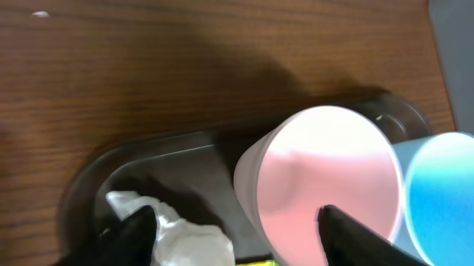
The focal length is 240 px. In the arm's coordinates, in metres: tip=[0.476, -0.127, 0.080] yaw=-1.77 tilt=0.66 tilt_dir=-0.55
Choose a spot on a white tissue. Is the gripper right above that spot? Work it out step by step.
White tissue: pixel (191, 244)
Going straight down, the gripper lands at: (206, 196)
Offset right in the picture ≈ -0.014 m
Offset up in the picture ≈ -0.022 m
Picture right, in the arm's axes = (cos(yaw), sin(yaw)) = (cos(-1.77), sin(-1.77)) = (-0.198, -0.980)
Picture up, in the arm's axes = (-sin(yaw), cos(yaw)) = (0.980, -0.198)
Move = offset right · picture right + offset up · picture up = -0.014 · (-0.198, -0.980) + (-0.022) · (0.980, -0.198) = (-0.019, 0.018) m
New position = tip + move = (0.476, -0.127) + (-0.019, 0.018) = (0.457, -0.109) m
Distance to move = √((-0.019)² + 0.018²) = 0.026 m
Lined up (within 0.02 m)? 0.026 ≥ 0.02, so no
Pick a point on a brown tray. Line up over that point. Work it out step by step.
Brown tray: pixel (175, 167)
Going straight down, the gripper lands at: (206, 196)
Offset right in the picture ≈ -0.024 m
Offset up in the picture ≈ 0.021 m
Picture right, in the arm's axes = (cos(yaw), sin(yaw)) = (cos(-1.77), sin(-1.77)) = (-0.198, -0.980)
Picture up, in the arm's axes = (-sin(yaw), cos(yaw)) = (0.980, -0.198)
Move = offset right · picture right + offset up · picture up = -0.024 · (-0.198, -0.980) + 0.021 · (0.980, -0.198) = (0.025, 0.019) m
New position = tip + move = (0.476, -0.127) + (0.025, 0.019) = (0.501, -0.108) m
Distance to move = √(0.025² + 0.019²) = 0.031 m
Lined up before moving (within 0.02 m)? 0.031 ≥ 0.02, so no
